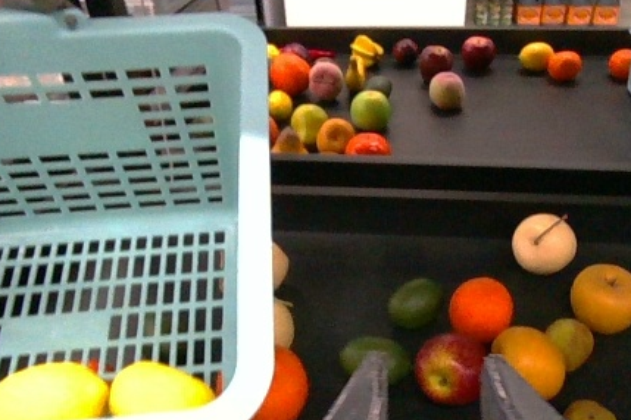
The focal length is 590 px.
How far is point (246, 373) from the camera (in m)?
0.268
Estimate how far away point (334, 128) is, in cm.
111.0
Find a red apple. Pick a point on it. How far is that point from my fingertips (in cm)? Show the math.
Where the fingertips would meet: pixel (427, 375), depth ≈ 10.0 cm
Red apple: pixel (447, 364), depth ≈ 62.0 cm
Ahead = object depth - fingertip depth = 62.0 - 10.0 = 52.0 cm
Right of the fingertips ≈ 6.2 cm
Down from the fingertips ≈ 10.6 cm
Distance = √(ahead² + right² + down²) = √(52.0² + 6.2² + 10.6²) = 53.4 cm
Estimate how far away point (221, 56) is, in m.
0.406
